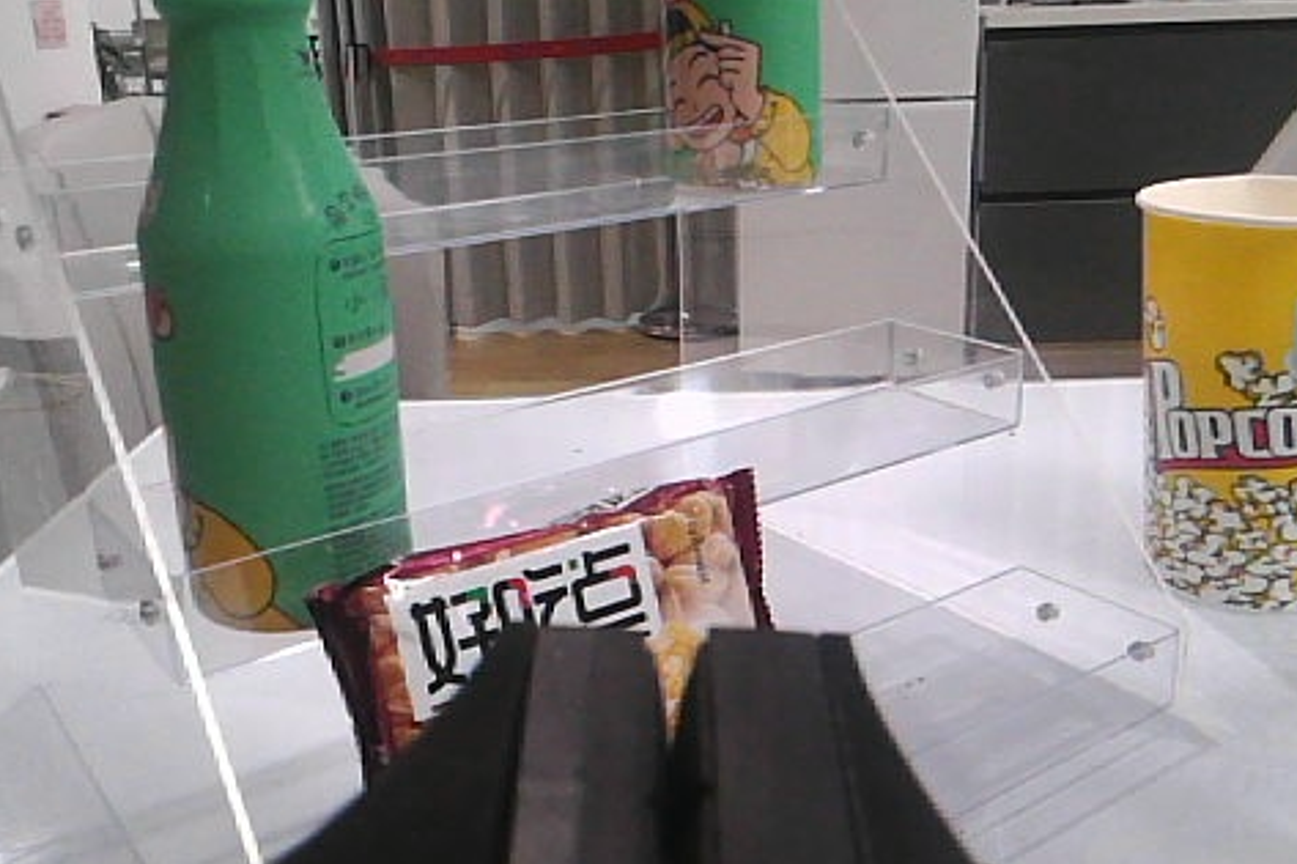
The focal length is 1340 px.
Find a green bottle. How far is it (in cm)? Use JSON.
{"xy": [267, 289], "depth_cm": 35.5}
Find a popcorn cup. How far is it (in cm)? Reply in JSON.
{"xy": [1265, 385], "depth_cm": 55.7}
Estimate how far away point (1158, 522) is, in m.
0.622
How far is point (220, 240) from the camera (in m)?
0.351
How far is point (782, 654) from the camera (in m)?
0.108
